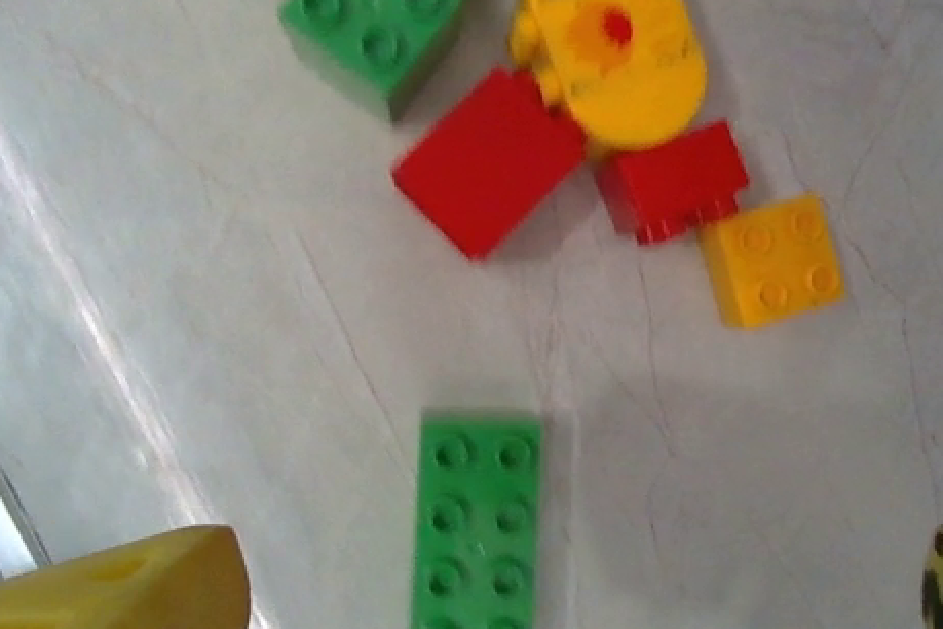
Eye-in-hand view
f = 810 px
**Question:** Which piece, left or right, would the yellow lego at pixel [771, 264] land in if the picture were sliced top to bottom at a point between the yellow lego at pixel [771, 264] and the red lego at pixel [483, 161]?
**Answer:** Right

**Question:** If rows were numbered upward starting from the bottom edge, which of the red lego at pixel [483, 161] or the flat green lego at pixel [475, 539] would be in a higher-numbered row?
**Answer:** The red lego

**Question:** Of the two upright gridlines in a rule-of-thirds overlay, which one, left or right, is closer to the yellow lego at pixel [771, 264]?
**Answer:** Right

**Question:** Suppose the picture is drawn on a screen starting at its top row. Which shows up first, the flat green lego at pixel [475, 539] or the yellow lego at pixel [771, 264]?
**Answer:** The yellow lego

